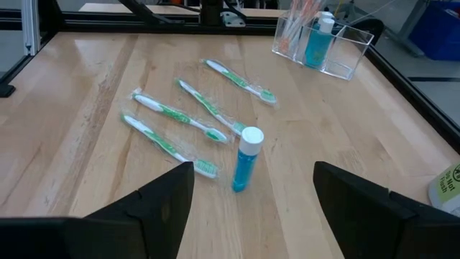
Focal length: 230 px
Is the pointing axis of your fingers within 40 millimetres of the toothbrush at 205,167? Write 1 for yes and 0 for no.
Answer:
0
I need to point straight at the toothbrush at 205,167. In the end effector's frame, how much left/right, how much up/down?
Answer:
44 millimetres left; 93 millimetres down
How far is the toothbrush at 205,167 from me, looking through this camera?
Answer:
295 millimetres
